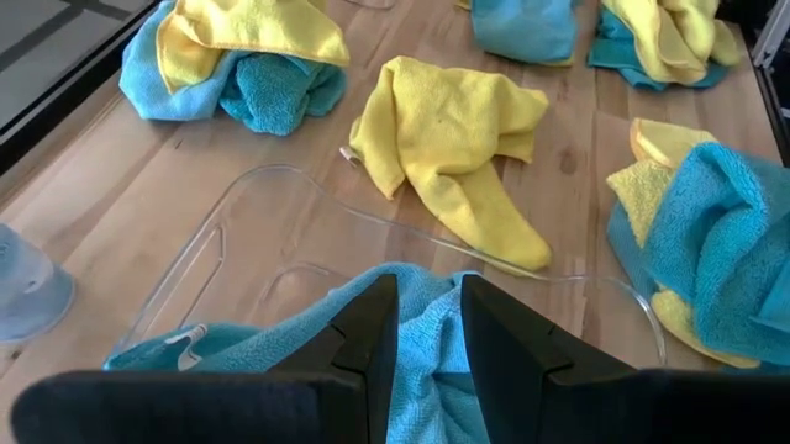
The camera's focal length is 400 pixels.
Q: Looking from the gripper camera, is the yellow towel at (448,117) or the light blue towel at (435,407) the one farther from the fingertips?
A: The yellow towel
Q: The teal towel at (717,244) is the destination. Which way should the light blue towel at (435,407) be pushed: left or right?
A: Right
Q: To be placed on the teal towel at (717,244), does the light blue towel at (435,407) have to go down or up in the frame?
A: Up
